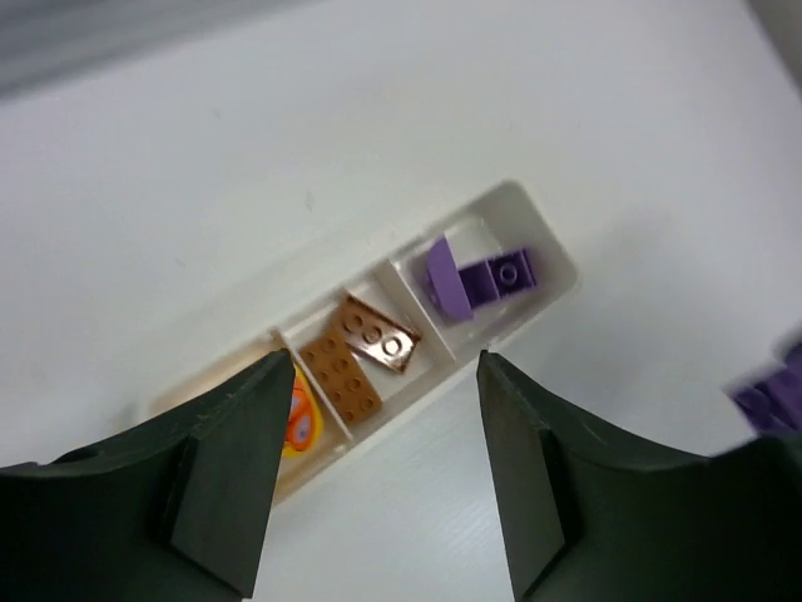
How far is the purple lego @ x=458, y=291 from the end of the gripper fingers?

20.6 cm

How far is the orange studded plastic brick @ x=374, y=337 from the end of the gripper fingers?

20.5 cm

